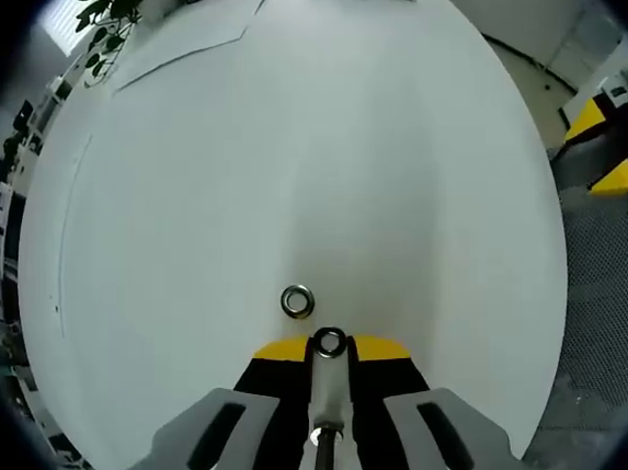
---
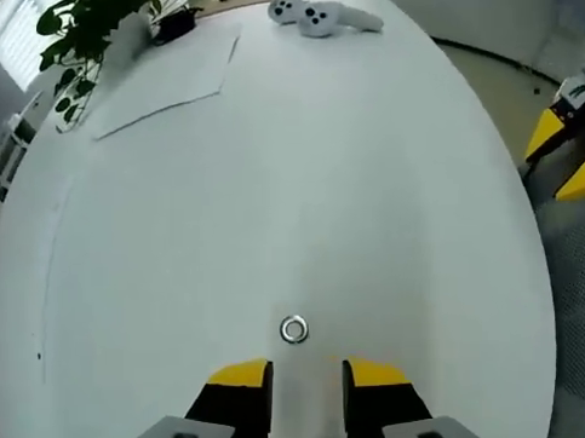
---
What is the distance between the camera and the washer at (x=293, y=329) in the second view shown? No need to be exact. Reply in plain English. Close to 6 inches.
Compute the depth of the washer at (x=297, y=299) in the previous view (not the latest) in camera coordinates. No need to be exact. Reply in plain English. The camera is 5 inches from the washer at (x=297, y=299) in the previous view (not the latest).
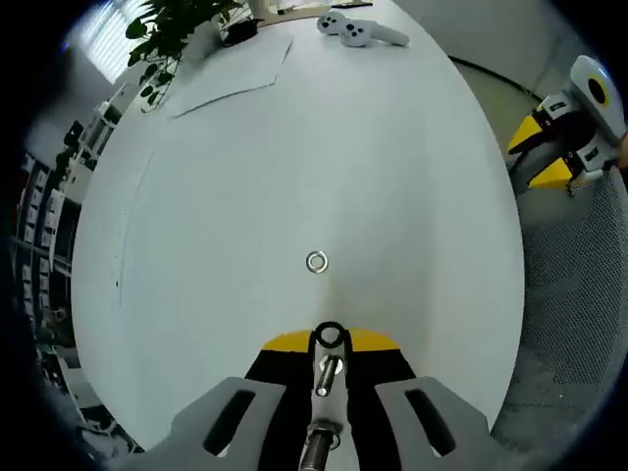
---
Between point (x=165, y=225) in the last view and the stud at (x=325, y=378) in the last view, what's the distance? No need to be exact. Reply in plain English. Somewhere around 11 inches.
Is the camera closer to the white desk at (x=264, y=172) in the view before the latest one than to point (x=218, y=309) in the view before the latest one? no
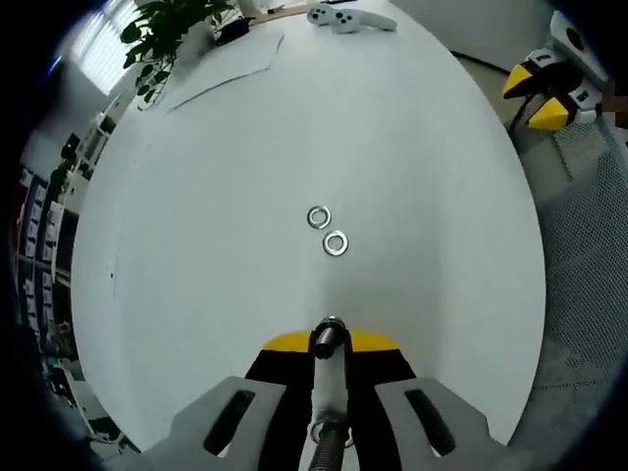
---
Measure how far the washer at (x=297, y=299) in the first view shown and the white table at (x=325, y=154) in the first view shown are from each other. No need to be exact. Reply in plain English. Close to 4 inches.
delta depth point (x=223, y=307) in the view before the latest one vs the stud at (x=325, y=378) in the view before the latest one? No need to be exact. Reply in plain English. Point (x=223, y=307) in the view before the latest one is 3 inches farther back.
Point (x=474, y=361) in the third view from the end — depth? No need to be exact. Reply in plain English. 5 inches or so.
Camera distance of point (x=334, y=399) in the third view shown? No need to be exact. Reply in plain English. It's 6 inches away.
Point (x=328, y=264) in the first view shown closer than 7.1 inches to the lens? yes
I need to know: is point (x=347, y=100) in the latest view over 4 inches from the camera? yes
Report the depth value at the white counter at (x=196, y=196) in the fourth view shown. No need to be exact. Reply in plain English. I'd estimate 8 inches.
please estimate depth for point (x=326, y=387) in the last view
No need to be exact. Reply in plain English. It's about 5 inches away.
